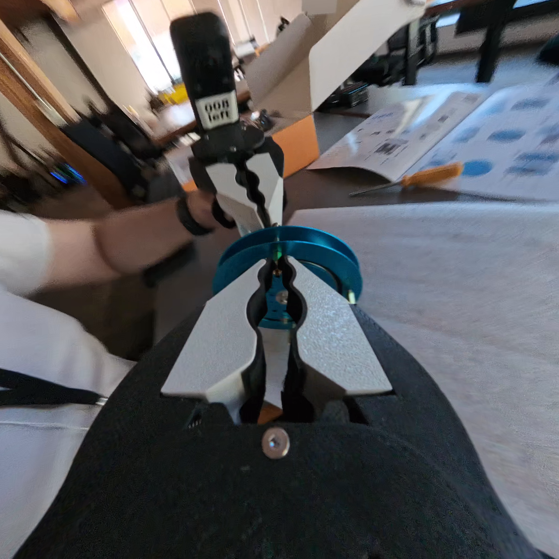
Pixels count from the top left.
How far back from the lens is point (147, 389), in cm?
6.5 centimeters or so.
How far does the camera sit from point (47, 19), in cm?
Roughly 450.9 centimeters from the viewpoint.
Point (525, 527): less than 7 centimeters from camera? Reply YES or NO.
NO.
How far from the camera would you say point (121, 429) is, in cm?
It's roughly 5.6 centimeters from the lens.
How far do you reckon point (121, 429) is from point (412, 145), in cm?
About 49.8 centimeters.
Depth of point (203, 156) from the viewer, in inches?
Somewhere near 8.8 inches.
